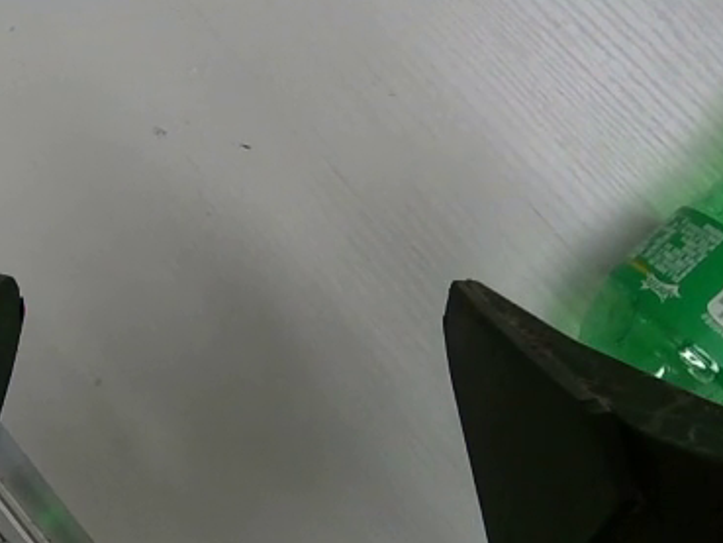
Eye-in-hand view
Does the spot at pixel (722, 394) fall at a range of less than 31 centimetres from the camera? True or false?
true

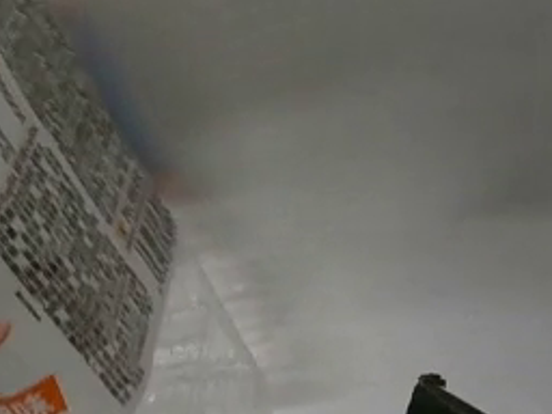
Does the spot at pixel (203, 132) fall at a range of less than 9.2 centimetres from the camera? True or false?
false

